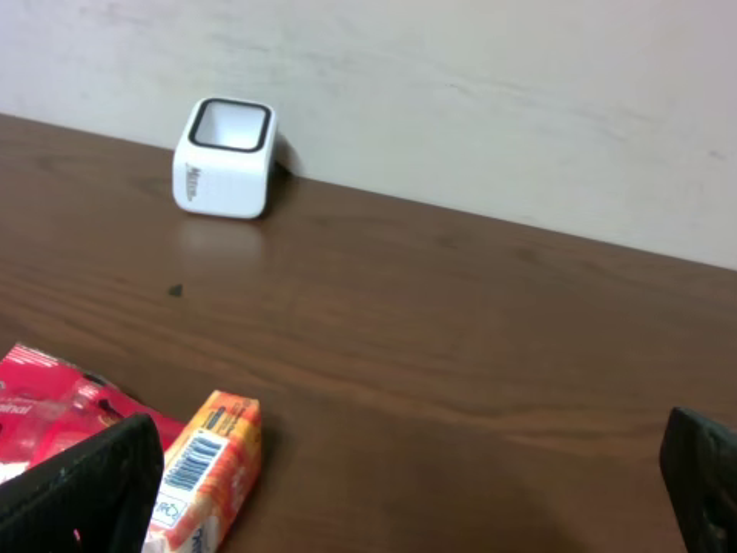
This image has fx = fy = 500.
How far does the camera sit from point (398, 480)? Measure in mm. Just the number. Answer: 277
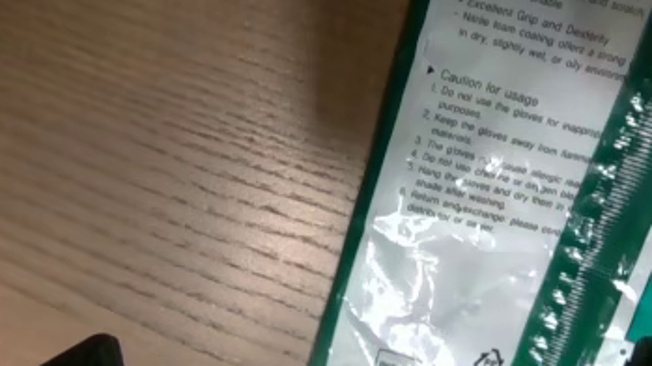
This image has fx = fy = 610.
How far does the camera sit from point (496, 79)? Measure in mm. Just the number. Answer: 143
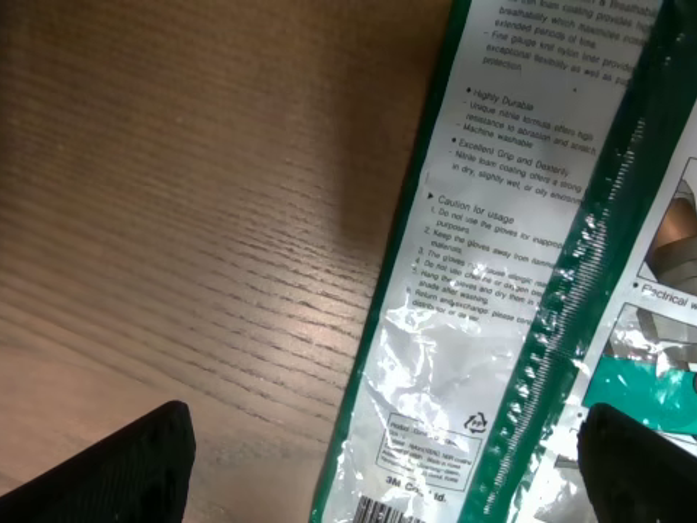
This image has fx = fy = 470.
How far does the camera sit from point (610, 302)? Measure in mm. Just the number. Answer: 143
